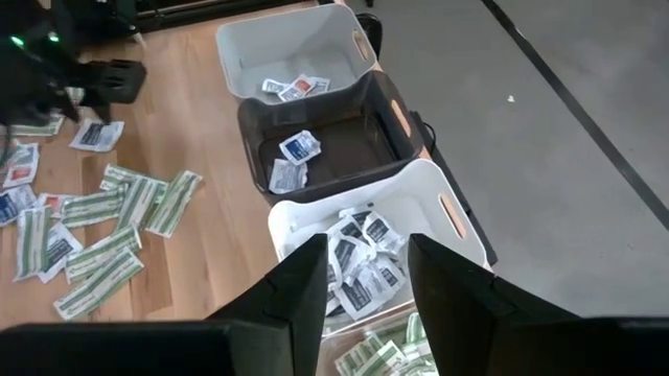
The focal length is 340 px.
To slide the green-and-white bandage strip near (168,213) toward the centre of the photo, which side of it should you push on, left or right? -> left
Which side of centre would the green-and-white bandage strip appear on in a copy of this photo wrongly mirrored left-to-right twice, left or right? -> left
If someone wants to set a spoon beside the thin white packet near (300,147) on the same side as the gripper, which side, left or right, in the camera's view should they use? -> right
